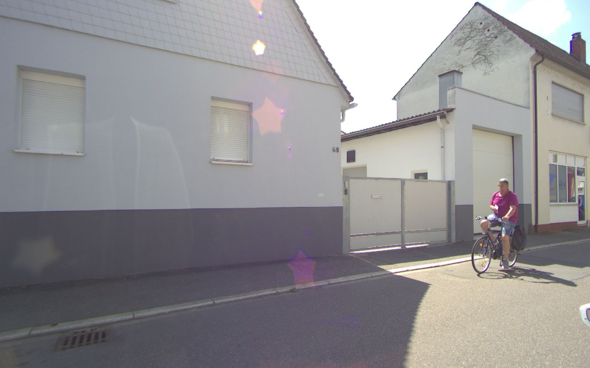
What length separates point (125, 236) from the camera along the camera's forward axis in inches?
209

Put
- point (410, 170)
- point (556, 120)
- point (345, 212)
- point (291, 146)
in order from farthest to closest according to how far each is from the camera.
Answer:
1. point (556, 120)
2. point (410, 170)
3. point (345, 212)
4. point (291, 146)

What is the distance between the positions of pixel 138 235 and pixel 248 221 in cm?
205

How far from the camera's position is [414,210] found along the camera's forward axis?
896 cm

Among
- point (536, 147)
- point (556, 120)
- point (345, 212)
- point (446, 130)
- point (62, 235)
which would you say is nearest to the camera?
point (62, 235)

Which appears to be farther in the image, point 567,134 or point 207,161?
point 567,134

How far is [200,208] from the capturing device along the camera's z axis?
5981 mm

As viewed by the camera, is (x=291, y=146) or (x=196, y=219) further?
(x=291, y=146)

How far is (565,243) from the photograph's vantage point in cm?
931

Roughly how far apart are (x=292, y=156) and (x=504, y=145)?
978 cm

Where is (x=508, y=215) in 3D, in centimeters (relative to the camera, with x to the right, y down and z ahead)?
(434, 63, 622)

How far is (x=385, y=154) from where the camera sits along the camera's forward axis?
39.8 ft

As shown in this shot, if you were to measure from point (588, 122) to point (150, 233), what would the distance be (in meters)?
20.6

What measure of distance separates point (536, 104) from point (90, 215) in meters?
15.7

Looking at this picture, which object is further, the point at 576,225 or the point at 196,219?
the point at 576,225

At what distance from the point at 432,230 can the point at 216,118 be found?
7.02m

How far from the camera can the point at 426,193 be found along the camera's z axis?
9253 millimetres

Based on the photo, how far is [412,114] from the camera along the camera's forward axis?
413 inches

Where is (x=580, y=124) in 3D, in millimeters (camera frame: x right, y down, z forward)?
(14001, -2799, 14984)

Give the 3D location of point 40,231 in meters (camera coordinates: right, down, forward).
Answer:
(-3.96, 0.72, 4.83)

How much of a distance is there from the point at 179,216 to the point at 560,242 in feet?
37.7

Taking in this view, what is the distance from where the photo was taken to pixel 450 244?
8.80 meters

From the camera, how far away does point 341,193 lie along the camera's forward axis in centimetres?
764
